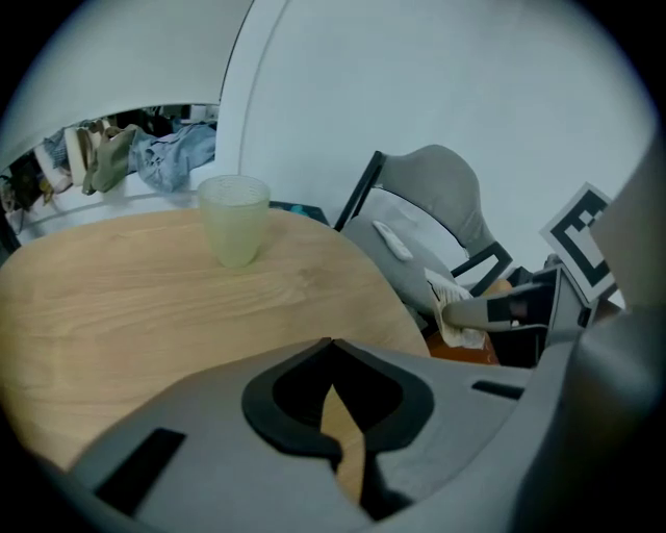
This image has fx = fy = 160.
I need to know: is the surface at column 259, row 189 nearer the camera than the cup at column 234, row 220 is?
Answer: No.
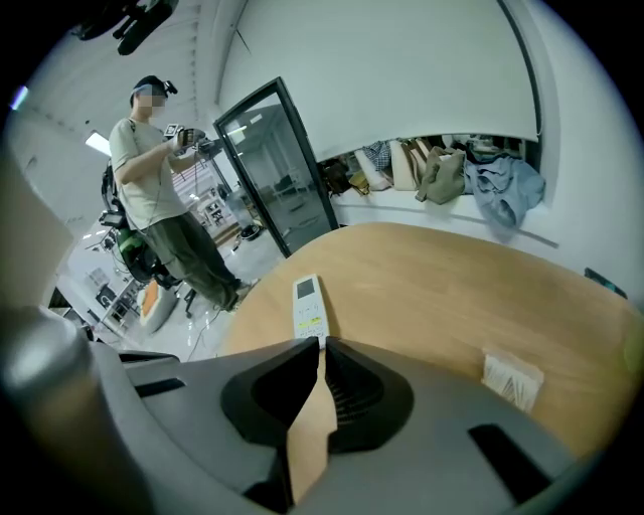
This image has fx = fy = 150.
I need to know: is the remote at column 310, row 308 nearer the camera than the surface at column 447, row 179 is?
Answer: Yes.
